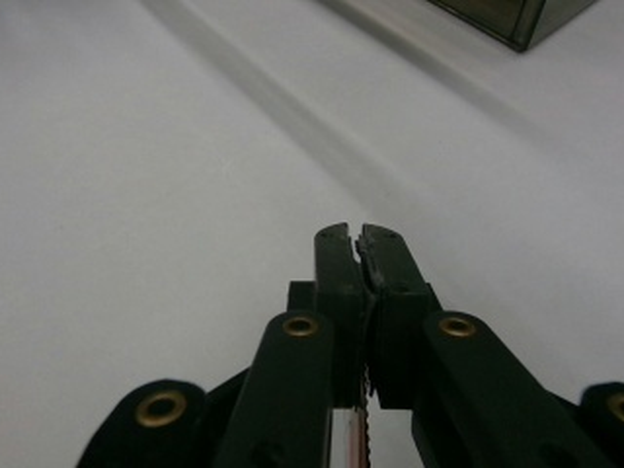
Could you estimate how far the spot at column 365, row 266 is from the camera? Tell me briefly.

3.6 inches from the camera.

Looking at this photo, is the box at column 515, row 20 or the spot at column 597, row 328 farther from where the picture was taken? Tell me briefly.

Looks like the box at column 515, row 20.

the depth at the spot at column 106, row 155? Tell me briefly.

Close to 7.7 inches.

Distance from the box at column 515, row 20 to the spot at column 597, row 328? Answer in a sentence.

I get 5.4 inches.

